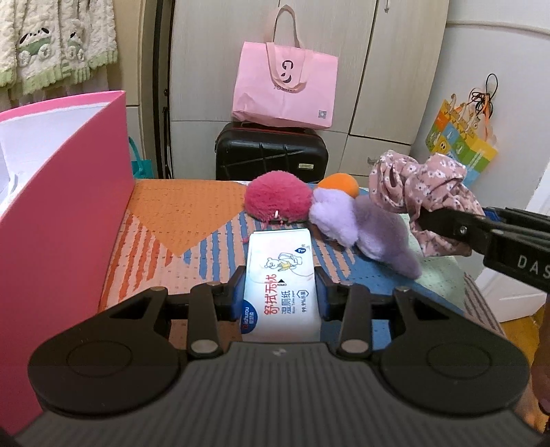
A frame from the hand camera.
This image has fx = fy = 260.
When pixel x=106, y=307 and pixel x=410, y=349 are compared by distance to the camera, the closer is pixel x=410, y=349.
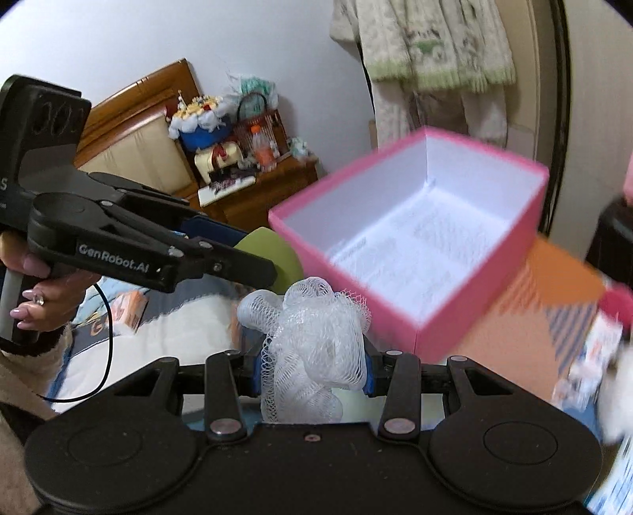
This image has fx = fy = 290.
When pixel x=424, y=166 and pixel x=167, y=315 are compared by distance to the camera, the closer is pixel x=424, y=166.
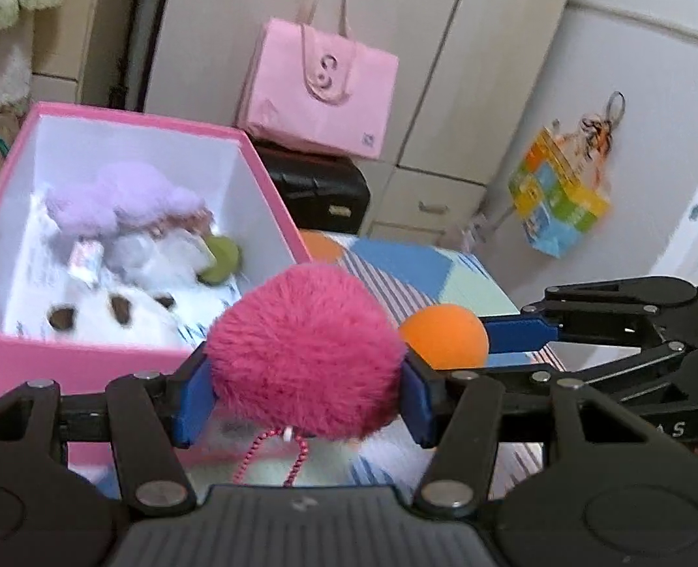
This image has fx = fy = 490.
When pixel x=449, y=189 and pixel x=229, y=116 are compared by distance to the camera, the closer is pixel x=229, y=116.
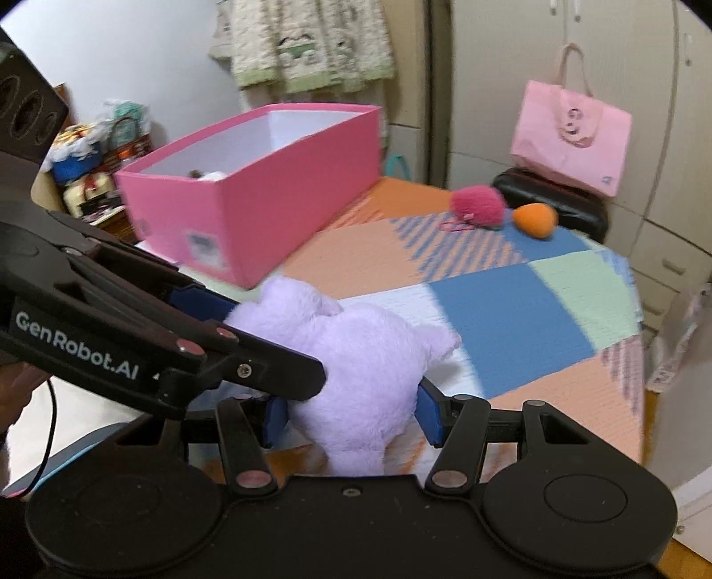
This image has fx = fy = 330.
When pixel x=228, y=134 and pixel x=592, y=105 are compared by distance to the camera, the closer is pixel x=228, y=134.
